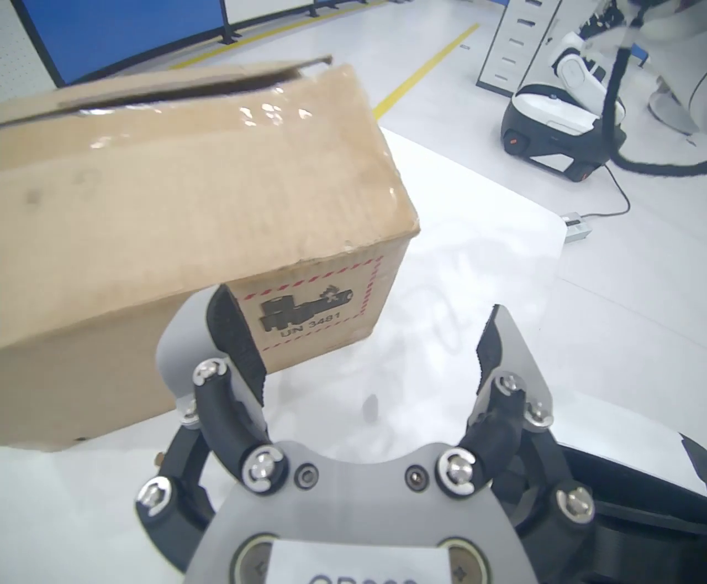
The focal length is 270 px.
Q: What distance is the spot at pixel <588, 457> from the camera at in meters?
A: It's roughly 0.49 m from the lens.
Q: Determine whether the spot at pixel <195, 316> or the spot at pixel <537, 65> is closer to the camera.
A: The spot at pixel <195, 316> is in front.
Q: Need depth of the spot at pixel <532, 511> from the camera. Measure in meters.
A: The camera is 0.06 m from the spot at pixel <532, 511>.
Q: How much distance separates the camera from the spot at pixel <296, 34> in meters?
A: 2.42 m from the camera.
